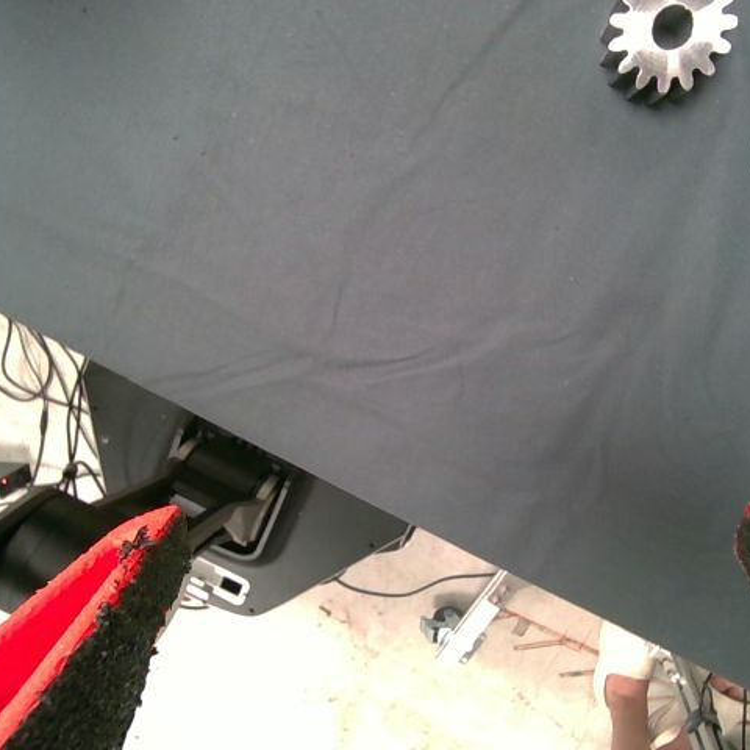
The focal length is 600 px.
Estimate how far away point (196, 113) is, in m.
0.31
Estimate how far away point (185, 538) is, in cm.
9.7
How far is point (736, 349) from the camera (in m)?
0.31
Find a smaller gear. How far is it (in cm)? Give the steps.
Pixel: (661, 42)
Opposite edges: (608, 51), (728, 51)
Apparent size = 728 - 608 = 120 px
Actual size ~ 4.9 cm
Distance from the camera = focal length * actual size / apparent size = 600 * 4.9 / 120 = 24.5 cm
